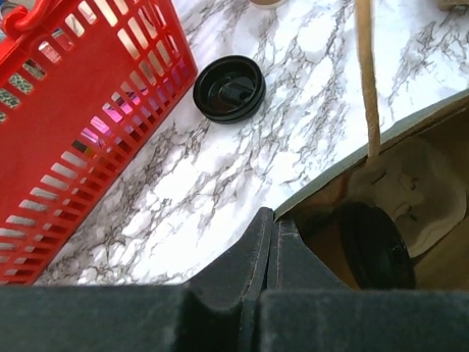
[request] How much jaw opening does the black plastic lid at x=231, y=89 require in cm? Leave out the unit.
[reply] 8.9
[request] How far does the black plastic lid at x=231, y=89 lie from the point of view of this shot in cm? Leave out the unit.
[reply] 50.5
